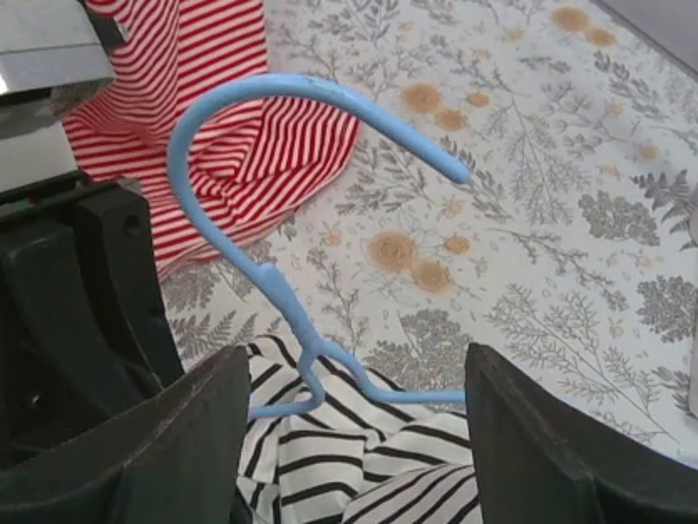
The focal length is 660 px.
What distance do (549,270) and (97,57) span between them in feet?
1.42

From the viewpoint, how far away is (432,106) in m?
0.65

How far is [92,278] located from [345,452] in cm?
24.3

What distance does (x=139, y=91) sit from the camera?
0.47 metres

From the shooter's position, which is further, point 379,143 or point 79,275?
point 379,143

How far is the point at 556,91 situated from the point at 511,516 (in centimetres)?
61.6

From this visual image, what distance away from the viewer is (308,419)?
432 mm

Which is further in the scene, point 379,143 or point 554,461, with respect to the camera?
point 379,143

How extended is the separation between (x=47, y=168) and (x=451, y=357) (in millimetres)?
355

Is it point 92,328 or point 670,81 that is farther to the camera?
point 670,81

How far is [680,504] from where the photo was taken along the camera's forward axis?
2.37 inches

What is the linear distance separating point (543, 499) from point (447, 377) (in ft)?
1.38

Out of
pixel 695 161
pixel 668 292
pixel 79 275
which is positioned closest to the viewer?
pixel 79 275

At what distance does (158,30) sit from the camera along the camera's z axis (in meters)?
0.47

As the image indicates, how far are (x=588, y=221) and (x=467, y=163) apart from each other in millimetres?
119

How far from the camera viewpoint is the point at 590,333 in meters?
0.51

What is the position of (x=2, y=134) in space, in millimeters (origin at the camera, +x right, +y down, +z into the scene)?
(-100, -37, 192)

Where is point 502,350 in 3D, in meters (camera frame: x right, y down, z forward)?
(0.119, 0.069, 0.506)

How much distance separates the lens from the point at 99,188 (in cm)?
21.6

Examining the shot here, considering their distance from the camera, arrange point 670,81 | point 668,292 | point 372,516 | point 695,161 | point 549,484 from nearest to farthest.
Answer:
point 549,484 → point 372,516 → point 668,292 → point 695,161 → point 670,81

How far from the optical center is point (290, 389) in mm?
458

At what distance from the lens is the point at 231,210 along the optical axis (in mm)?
566

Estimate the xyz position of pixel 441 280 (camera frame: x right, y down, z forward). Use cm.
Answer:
(7.6, 1.5, 54.1)
